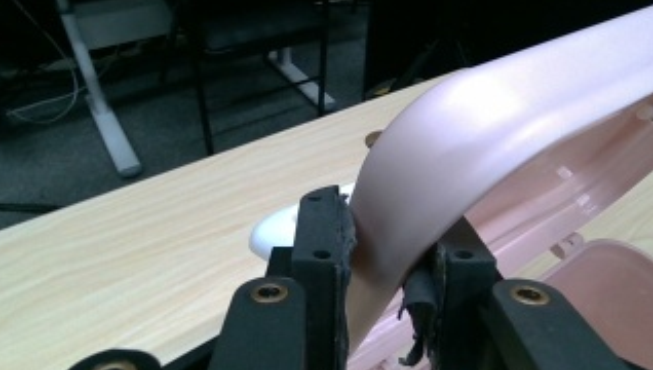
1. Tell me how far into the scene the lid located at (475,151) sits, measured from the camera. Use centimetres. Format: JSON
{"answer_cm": 8.0}
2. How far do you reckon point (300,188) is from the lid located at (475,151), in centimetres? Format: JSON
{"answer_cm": 40.6}
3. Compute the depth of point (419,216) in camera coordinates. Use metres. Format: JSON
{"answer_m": 0.084}
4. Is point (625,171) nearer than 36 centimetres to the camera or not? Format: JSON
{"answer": true}
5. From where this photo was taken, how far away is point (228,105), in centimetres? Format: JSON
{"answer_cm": 175.7}
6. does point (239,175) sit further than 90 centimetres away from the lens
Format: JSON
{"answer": false}
